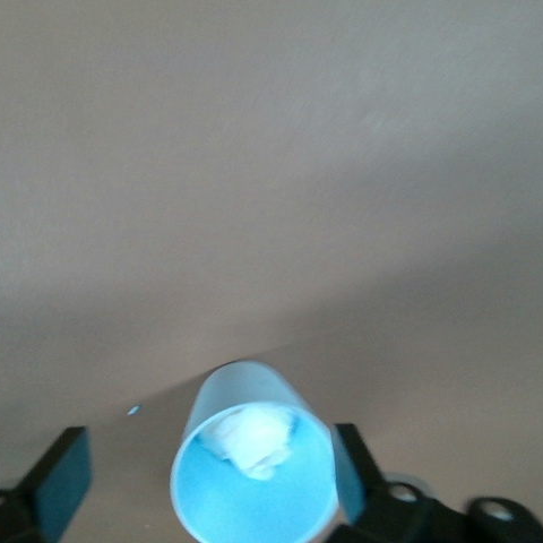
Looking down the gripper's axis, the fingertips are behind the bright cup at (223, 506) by 4.1cm.
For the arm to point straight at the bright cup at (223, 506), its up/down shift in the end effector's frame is 5.9cm down.
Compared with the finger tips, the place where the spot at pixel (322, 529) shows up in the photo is lower.
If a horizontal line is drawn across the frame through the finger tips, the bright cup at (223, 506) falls below it.
